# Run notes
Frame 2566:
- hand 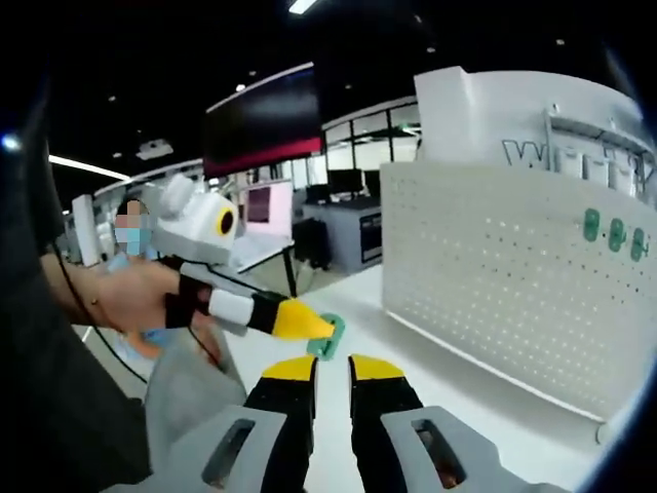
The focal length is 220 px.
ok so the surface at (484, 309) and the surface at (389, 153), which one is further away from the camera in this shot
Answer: the surface at (389, 153)
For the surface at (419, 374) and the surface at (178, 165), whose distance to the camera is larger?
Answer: the surface at (178, 165)
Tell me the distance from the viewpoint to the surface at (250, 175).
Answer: 3.93 metres
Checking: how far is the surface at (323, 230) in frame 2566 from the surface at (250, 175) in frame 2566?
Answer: 2.23 metres
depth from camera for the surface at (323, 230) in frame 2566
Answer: 2.88 metres
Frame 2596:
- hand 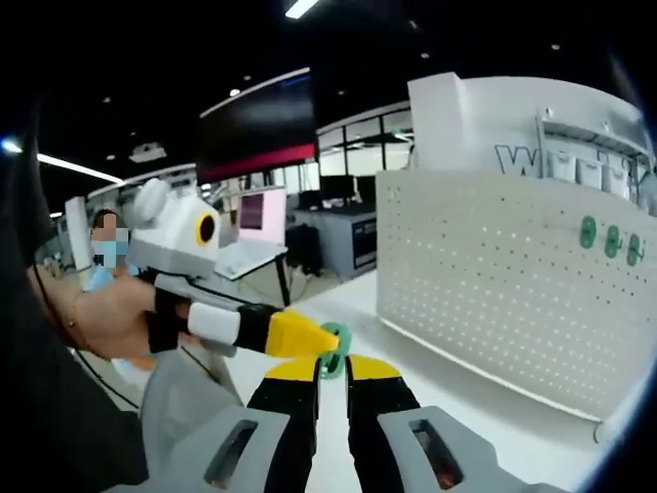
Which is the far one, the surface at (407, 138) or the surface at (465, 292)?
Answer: the surface at (407, 138)
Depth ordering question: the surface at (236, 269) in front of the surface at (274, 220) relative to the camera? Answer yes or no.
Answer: yes
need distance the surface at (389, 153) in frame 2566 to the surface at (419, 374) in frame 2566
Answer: 4.13 metres
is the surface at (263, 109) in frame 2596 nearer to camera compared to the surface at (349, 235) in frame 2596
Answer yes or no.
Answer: yes
